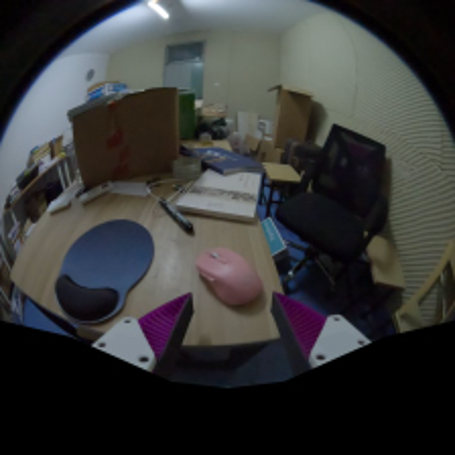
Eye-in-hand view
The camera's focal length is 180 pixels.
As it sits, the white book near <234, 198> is 17 millimeters tall.
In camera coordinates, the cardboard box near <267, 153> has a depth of 2214 millimeters.
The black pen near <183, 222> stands 15 millimeters high.
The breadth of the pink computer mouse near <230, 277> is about 60 millimeters.
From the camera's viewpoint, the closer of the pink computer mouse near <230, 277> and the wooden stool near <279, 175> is the pink computer mouse.
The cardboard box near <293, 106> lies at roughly 1567 millimeters from the camera.
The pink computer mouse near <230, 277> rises 36 millimeters from the table.
